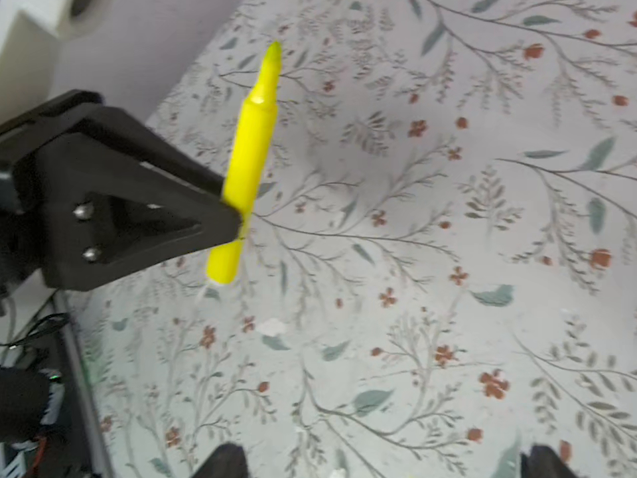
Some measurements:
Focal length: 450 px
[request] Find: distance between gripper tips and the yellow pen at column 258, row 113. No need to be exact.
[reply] approx. 0.13 meters
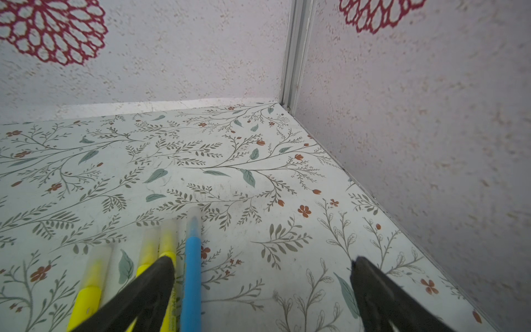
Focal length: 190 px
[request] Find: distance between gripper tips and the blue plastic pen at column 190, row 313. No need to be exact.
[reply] approx. 0.10 meters
